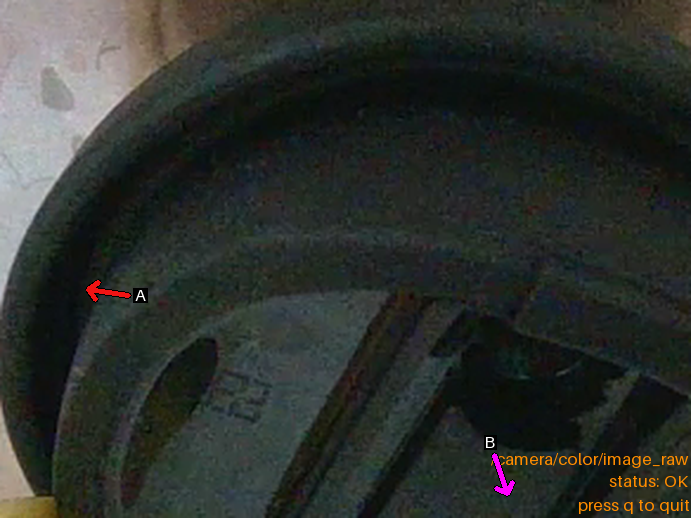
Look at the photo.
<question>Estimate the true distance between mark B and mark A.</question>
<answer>About 4.2 cm</answer>
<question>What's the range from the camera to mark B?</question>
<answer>About 7.9 cm</answer>
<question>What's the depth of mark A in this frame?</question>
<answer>About 8.8 cm</answer>
